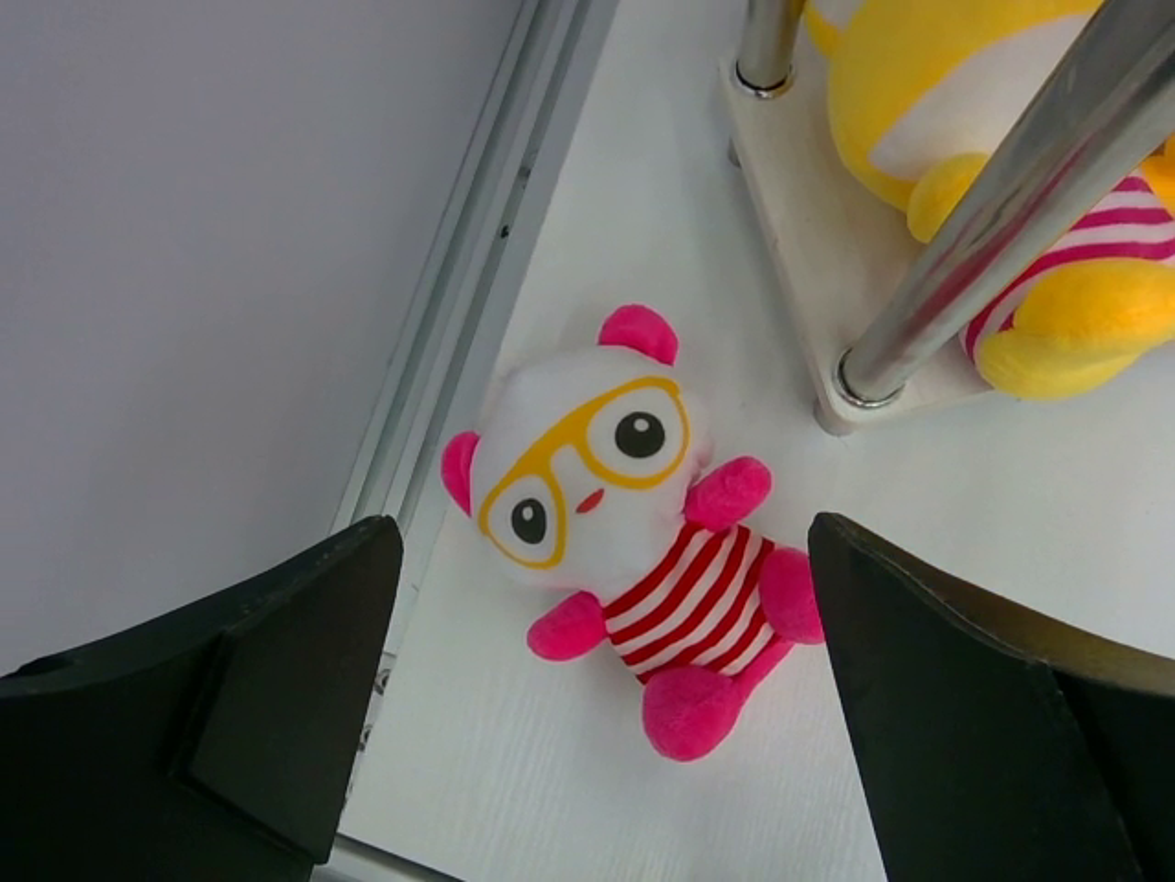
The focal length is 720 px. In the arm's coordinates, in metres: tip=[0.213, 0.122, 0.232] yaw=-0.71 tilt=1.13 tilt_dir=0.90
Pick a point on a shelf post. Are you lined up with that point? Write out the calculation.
Shelf post: at (1098, 114)
Spot straight below the gripper: (640, 582)
Offset right in the picture ≈ 0.096 m
Offset up in the picture ≈ 0.072 m
Picture right, in the arm's axes = (cos(yaw), sin(yaw)) = (cos(-0.71), sin(-0.71)) = (0.758, -0.652)
Picture up, in the arm's axes = (-sin(yaw), cos(yaw)) = (0.652, 0.758)
Move = offset right * picture right + offset up * picture up = 0.096 * (0.758, -0.652) + 0.072 * (0.652, 0.758) = (0.120, -0.008) m
Target = tip + move = (0.213, 0.122) + (0.120, -0.008) = (0.333, 0.114) m
Distance to move = sqrt(0.120^2 + (-0.008)^2) = 0.120 m
Lined up (within 0.02 m)? 0.120 >= 0.02, so no
